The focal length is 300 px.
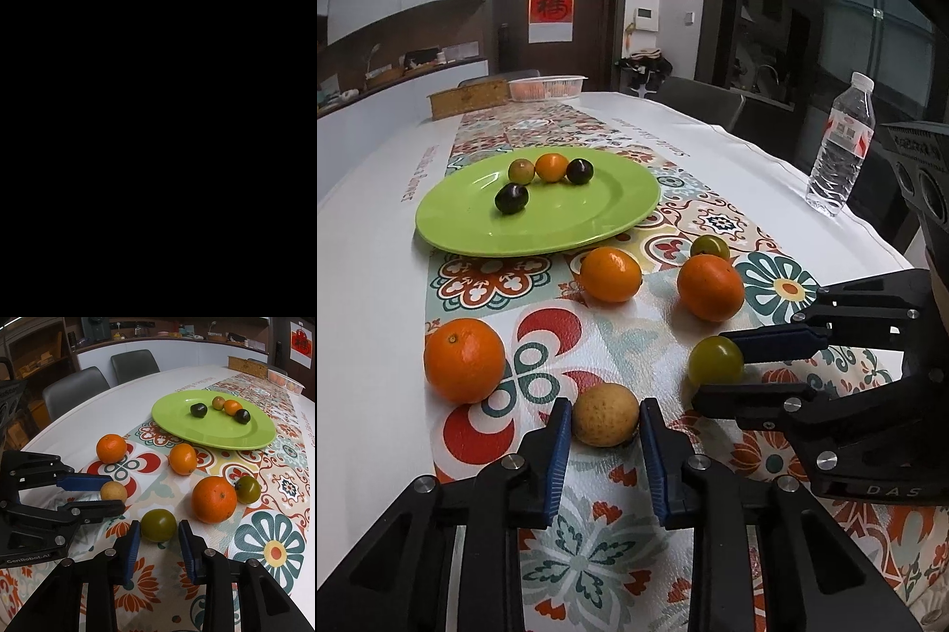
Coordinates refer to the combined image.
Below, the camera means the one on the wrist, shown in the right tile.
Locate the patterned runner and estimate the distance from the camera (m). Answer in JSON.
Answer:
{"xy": [561, 341], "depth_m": 0.152}

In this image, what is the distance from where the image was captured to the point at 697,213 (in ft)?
0.858

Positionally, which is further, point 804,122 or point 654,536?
point 804,122

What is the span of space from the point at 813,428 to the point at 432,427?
0.158m

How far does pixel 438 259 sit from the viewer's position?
0.613 ft

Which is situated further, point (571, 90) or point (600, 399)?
point (571, 90)

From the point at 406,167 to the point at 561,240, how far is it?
39.7 centimetres

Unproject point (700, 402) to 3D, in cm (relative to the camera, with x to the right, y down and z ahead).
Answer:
(3.0, 3.7, 12.5)

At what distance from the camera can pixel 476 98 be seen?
25.29 inches

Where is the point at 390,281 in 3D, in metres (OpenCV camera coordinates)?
(-0.178, -0.028, 0.167)

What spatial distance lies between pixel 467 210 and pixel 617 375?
0.660 ft

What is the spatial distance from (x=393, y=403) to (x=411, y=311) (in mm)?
65

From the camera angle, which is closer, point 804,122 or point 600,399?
point 600,399

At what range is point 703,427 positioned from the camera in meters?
0.129

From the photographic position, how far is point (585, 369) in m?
0.143

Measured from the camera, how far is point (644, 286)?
0.186 meters

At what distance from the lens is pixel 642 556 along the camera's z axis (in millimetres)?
89

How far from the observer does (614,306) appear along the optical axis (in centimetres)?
17.3
